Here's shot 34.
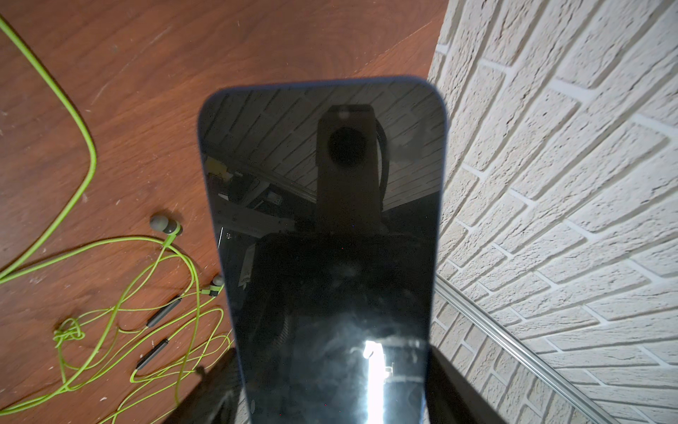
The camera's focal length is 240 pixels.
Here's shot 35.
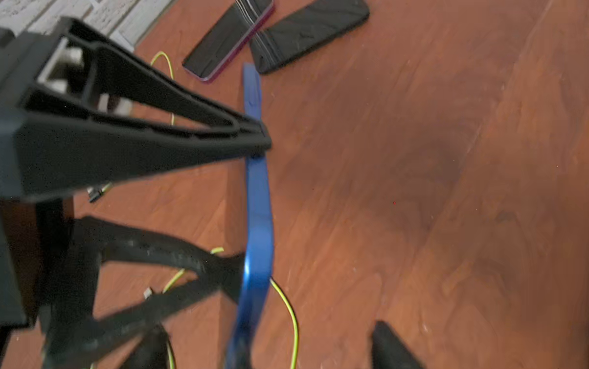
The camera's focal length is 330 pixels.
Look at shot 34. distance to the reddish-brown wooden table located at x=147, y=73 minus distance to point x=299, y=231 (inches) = 2.8
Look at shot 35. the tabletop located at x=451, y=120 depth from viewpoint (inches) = 11.6
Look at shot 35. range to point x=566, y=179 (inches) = 9.9
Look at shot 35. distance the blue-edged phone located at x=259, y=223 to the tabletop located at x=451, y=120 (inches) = 9.8
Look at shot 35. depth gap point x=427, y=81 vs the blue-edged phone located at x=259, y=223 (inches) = 8.4
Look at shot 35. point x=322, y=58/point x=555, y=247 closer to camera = point x=555, y=247
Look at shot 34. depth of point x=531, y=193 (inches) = 16.5
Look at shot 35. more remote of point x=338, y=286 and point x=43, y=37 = point x=338, y=286
